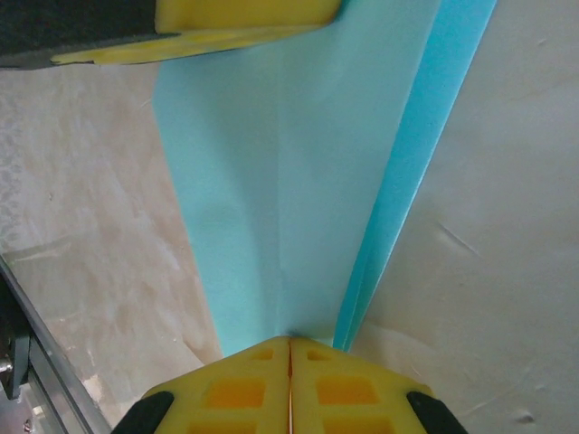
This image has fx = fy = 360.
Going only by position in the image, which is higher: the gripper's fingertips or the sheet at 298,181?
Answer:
The sheet at 298,181 is higher in the image.
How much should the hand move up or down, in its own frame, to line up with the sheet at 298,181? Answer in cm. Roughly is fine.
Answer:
It's 4 centimetres up in the gripper's frame.
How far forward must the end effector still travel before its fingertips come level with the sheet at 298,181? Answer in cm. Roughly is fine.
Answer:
2 centimetres or so.
